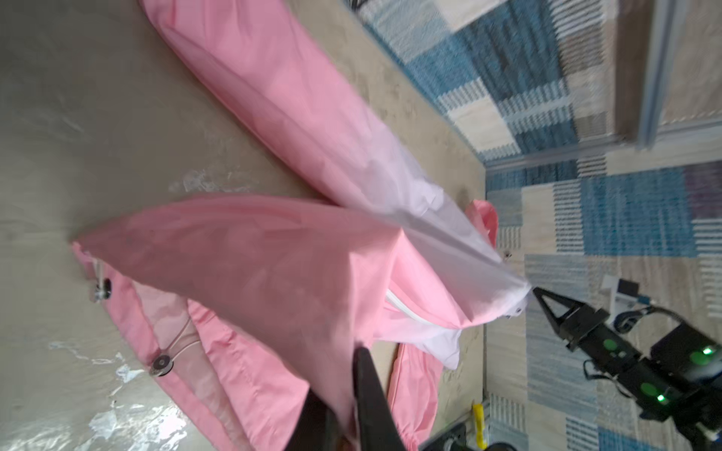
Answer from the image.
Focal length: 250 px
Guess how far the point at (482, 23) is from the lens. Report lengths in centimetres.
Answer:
Roughly 47.5 centimetres.
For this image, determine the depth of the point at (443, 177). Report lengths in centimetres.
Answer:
Roughly 65.9 centimetres.
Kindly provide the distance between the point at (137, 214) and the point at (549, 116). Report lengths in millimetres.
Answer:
Roughly 901 millimetres.
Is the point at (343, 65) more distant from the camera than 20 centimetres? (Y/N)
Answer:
Y.
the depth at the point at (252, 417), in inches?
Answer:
Roughly 11.1 inches.
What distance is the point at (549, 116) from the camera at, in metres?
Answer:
Roughly 0.681 metres.
